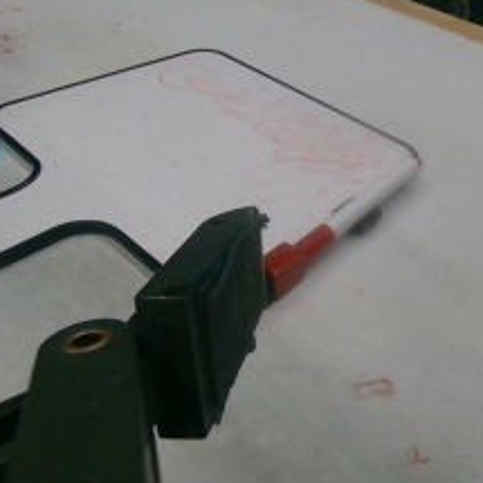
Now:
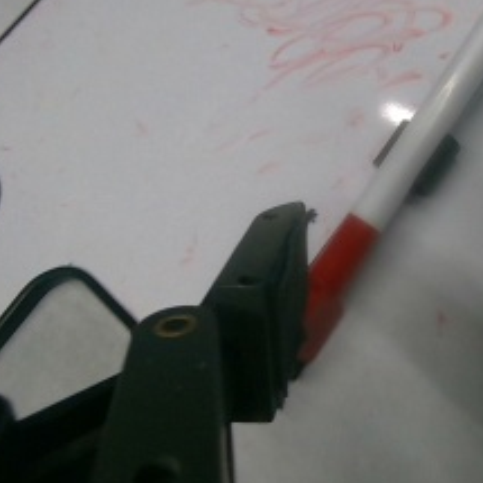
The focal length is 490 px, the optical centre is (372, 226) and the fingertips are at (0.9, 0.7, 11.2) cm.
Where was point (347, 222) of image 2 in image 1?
[321, 227]
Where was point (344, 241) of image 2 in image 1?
[318, 234]
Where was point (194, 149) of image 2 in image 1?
[213, 182]
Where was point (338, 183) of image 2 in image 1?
[309, 216]
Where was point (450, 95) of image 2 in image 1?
[381, 189]
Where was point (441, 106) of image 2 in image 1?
[375, 193]
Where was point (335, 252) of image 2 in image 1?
[312, 239]
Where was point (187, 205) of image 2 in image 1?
[204, 207]
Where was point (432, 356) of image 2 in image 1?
[356, 308]
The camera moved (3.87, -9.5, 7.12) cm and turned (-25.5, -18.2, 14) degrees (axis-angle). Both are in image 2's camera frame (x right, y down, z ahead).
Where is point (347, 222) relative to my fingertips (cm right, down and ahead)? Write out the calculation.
Same point in image 1: (321, 227)
Lens distortion: small
Corrected for the turn = (321, 227) rotated by (25.5, 18.2, -14) degrees = (455, -15)
Disparity in y = -15 − 222 = -237 px
Pixels from centre = -15 − 226 = -241 px
Depth = (focal length × move down − pixels from centre × move ahead) / disparity = (490 × (-9.5) − (-241) × 7.12) / (-237) = (-4655 − (-1715.92)) / (-237) = -2939.08 / (-237) = 12.4 cm
Right of the camera = (x − centre x) × depth / focal length = (347 − 372) × 12.4 / 490 = -0.6 cm
Down from the camera = (y − centre y) × depth / focal length = (222 − 226) × 12.4 / 490 = -0.1 cm
Offset = (right, down, depth) − fingertips = (-0.6, -0.1, 12.4) − (0.9, 0.7, 11.2) = (-1.5, -0.8, 1.2) cm
Between the fingers? maybe
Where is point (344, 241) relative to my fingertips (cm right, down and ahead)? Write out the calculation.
Same point in image 1: (318, 234)
Lens distortion: small
Corrected for the turn = (318, 234) rotated by (25.5, 18.2, -14) degrees = (453, -5)
Disparity in y = -5 − 241 = -246 px
Pixels from centre = -5 − 226 = -231 px
Depth = (focal length × move down − pixels from centre × move ahead) / disparity = (490 × (-9.5) − (-231) × 7.12) / (-246) = (-4655 − (-1644.72)) / (-246) = -3010.28 / (-246) = 12.2 cm
Right of the camera = (x − centre x) × depth / focal length = (344 − 372) × 12.2 / 490 = -0.7 cm
Down from the camera = (y − centre y) × depth / focal length = (241 − 226) × 12.2 / 490 = 0.4 cm
Offset = (right, down, depth) − fingertips = (-0.7, 0.4, 12.2) − (0.9, 0.7, 11.2) = (-1.6, -0.3, 1.0) cm
Between the fingers? maybe
